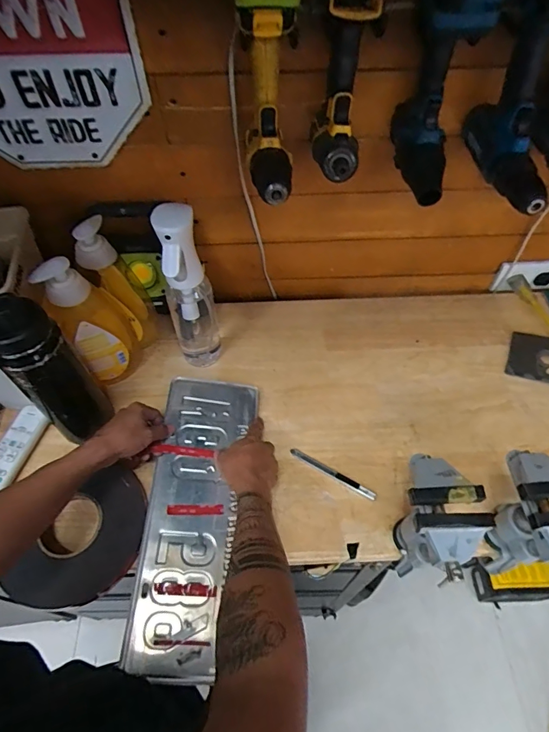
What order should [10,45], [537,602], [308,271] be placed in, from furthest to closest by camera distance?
[537,602]
[308,271]
[10,45]

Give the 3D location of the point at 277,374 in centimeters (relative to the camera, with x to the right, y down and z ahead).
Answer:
(0.5, 1.4, 72.3)

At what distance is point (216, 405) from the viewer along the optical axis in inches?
25.96

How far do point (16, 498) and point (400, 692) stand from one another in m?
1.163

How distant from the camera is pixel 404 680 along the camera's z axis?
1149mm

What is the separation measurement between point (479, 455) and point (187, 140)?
614 millimetres

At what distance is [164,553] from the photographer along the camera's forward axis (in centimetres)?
55.4

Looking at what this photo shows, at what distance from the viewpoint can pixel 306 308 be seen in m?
0.810

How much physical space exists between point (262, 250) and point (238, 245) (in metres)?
0.045

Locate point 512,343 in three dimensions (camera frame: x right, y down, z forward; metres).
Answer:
(0.415, -0.039, 0.756)

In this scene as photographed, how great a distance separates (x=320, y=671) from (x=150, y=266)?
118.1 centimetres

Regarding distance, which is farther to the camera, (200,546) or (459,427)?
(459,427)

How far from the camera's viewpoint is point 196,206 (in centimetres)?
68.0

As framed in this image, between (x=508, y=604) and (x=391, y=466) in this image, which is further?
(x=508, y=604)

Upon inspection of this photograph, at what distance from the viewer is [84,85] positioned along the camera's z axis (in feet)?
1.661

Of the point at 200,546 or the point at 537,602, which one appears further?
the point at 537,602

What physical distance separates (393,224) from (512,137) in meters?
0.263

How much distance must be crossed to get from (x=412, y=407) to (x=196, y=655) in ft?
1.477

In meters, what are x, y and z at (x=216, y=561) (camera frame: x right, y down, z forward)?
(-0.073, 0.248, 0.551)

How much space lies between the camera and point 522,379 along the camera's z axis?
2.349 ft

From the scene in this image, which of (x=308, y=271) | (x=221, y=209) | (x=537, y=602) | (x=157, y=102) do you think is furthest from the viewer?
(x=537, y=602)

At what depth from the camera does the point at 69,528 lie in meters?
0.579

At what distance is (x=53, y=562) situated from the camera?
533 mm
